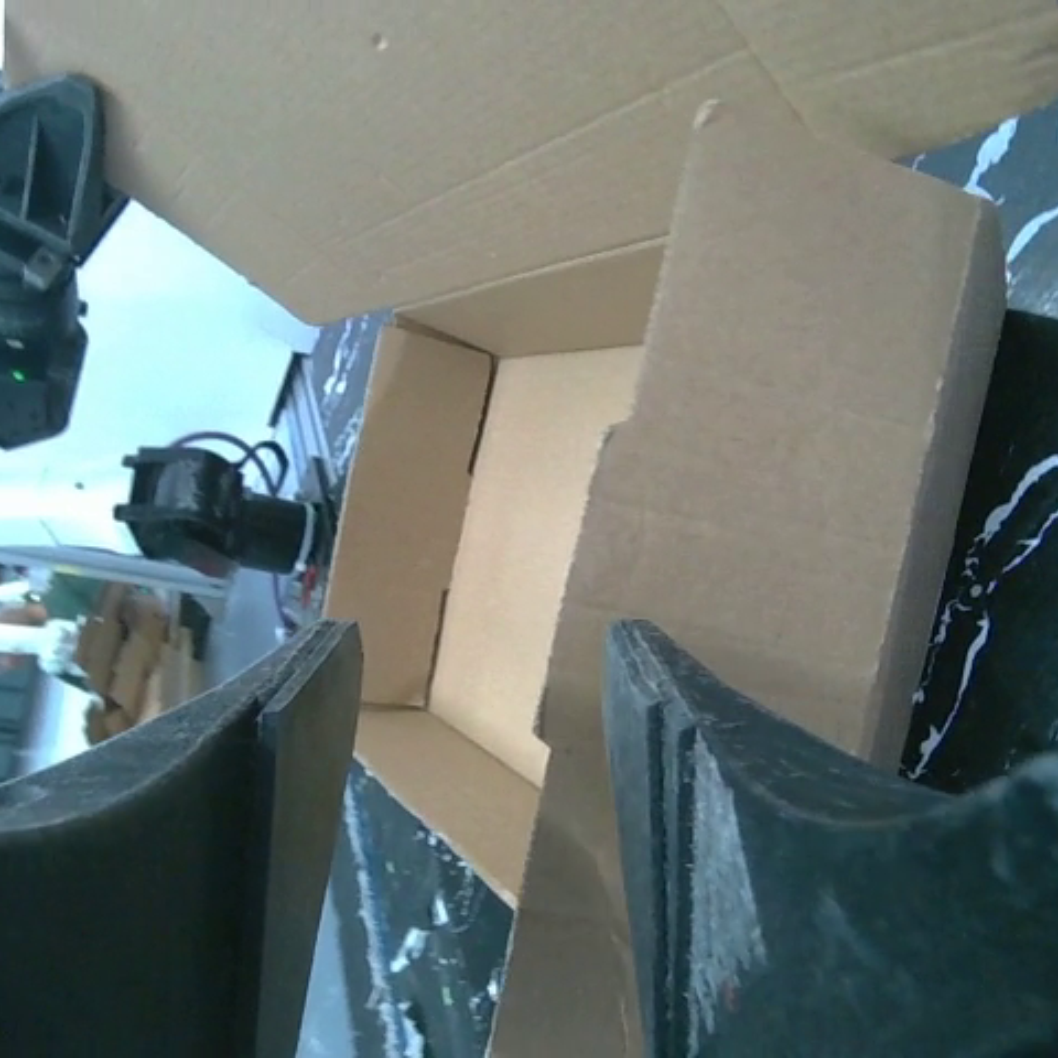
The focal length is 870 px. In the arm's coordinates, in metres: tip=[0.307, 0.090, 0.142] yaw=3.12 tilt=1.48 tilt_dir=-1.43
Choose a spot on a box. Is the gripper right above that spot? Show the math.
Box: at (691, 417)
Going straight down, the gripper lands at: (938, 735)
Offset right in the image ≈ 0.033 m (measured parallel to the ground, though from here the point appears left of the landing spot)
Offset up in the image ≈ 0.035 m
Image right, in the arm's axes = (cos(yaw), sin(yaw)) = (cos(3.12), sin(3.12)) = (-1.000, 0.022)
Image up, in the arm's axes = (-sin(yaw), cos(yaw)) = (-0.022, -1.000)
Move = offset right × image right + offset up × image up = 0.033 × (-1.000, 0.022) + 0.035 × (-0.022, -1.000) = (-0.034, -0.034) m
Goal = tip + move = (0.307, 0.090) + (-0.034, -0.034) = (0.273, 0.056) m
Distance to move = √((-0.034)² + (-0.034)²) = 0.048 m
Lined up (within 0.02 m)? 0.048 ≥ 0.02, so no
